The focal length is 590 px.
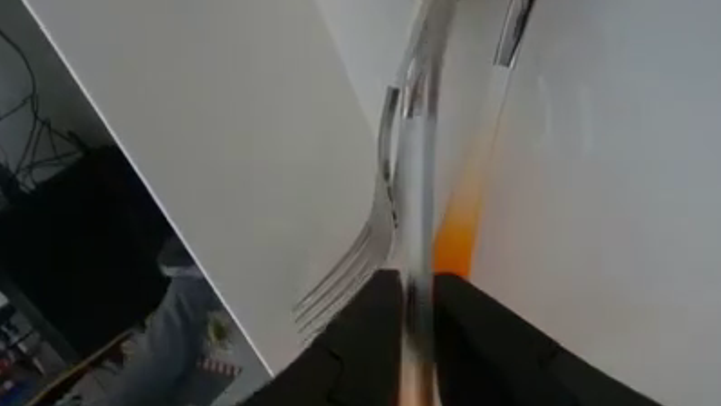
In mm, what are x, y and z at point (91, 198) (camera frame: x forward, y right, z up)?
(2070, -941, 16)

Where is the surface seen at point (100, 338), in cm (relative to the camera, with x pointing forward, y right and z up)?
(191.5, -84.2, -43.8)

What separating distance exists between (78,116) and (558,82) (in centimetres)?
227.6

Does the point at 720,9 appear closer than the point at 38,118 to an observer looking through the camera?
Yes

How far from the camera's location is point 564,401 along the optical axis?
6.0 centimetres

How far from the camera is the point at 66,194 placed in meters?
2.049

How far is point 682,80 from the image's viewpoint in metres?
0.140

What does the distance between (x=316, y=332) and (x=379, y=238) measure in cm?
3.6

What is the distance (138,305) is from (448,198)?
79.45 inches

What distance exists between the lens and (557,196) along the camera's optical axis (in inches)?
7.09

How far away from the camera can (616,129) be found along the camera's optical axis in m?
0.157

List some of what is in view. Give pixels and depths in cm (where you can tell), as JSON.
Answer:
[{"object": "slim orange utensil", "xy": [446, 240]}, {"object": "silver fork", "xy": [348, 267], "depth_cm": 18.9}]

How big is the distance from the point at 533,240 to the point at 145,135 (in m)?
0.124

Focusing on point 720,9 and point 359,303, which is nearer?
point 359,303

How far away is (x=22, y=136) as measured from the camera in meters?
2.359

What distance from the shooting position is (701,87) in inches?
5.46

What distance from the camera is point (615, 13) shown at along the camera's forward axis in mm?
139

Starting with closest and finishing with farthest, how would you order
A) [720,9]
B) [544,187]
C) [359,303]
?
[359,303] < [720,9] < [544,187]
